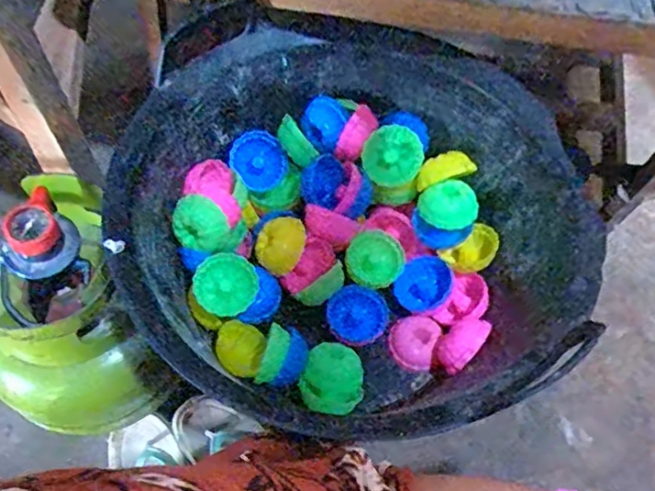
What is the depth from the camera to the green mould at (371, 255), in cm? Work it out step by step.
Edge pixels: (344, 259), (406, 259)
Actual size across the view ≈ 6.7 cm
Apparent size = 406 - 344 = 62 px
Focal length ≈ 620 px
Distance from the camera = focal length * actual size / apparent size = 620 * 6.7 / 62 = 67.0 cm
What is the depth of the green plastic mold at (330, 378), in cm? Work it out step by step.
Edge pixels: (331, 342), (331, 415)
Actual size across the view ≈ 7.1 cm
Apparent size = 415 - 342 = 73 px
Distance from the camera = focal length * actual size / apparent size = 620 * 7.1 / 73 = 60.3 cm
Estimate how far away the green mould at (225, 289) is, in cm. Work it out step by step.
Edge pixels: (191, 286), (259, 285)
Actual size across the view ≈ 6.7 cm
Apparent size = sqrt((259 - 191)^2 + (286 - 285)^2) = 68 px
Distance from the camera = focal length * actual size / apparent size = 620 * 6.7 / 68 = 61.1 cm
